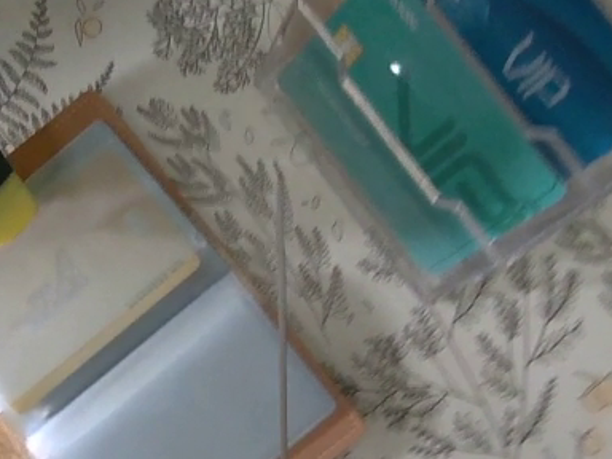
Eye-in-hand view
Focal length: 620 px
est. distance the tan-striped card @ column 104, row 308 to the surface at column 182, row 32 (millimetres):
106
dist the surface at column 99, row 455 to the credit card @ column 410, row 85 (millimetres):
162
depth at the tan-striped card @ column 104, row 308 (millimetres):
213
